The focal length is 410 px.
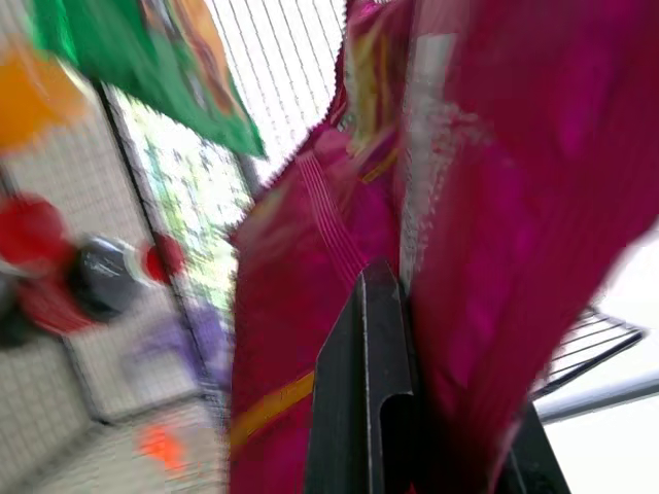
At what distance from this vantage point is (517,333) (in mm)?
56

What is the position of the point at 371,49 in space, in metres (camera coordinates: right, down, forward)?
(0.016, -0.066, 0.134)

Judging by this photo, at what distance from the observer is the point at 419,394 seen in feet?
0.200

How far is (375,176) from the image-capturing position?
0.409ft

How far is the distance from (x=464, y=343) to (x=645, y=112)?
0.036 meters

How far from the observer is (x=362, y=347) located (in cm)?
6.5

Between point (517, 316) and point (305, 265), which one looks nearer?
point (517, 316)

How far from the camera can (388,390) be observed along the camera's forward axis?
0.059m

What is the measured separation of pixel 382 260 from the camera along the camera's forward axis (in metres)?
0.087

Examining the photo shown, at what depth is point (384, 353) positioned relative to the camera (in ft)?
0.208

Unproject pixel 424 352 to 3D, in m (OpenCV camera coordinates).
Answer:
(0.016, 0.017, 0.064)

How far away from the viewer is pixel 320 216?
0.139 meters

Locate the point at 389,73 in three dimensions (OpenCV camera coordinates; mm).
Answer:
(21, -56, 130)

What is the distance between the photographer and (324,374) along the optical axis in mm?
66

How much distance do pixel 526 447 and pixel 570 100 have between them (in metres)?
0.047

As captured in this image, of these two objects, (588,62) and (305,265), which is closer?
(588,62)

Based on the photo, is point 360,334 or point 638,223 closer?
point 638,223

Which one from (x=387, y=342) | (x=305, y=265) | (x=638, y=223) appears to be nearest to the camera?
(x=638, y=223)

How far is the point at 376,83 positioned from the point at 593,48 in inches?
3.64

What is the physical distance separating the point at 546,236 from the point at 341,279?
0.069 meters

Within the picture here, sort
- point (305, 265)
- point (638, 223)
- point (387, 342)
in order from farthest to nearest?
point (305, 265) → point (387, 342) → point (638, 223)

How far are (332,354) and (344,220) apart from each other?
0.065 m
